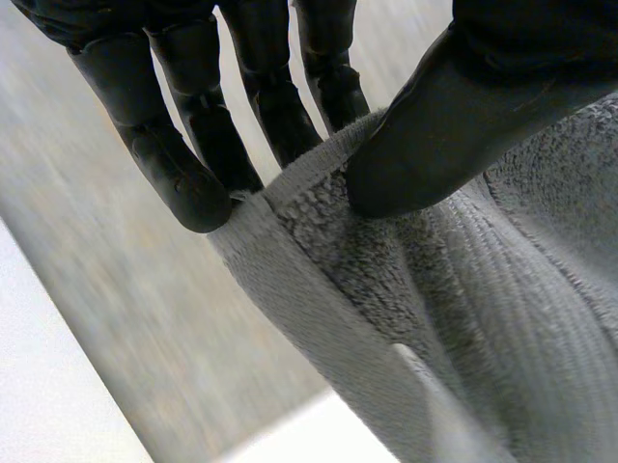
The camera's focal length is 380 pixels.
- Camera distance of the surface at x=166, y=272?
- approx. 650 mm
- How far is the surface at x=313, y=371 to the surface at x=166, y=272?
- approx. 318 mm
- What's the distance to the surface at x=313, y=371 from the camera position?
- approx. 696 mm
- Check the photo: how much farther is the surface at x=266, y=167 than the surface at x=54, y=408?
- approx. 182 mm
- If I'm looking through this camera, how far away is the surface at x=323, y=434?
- approx. 606 mm
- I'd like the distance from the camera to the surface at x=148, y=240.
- approx. 644 mm
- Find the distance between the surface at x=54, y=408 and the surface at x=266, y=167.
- approx. 472 mm
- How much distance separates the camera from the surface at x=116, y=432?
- approx. 586 mm
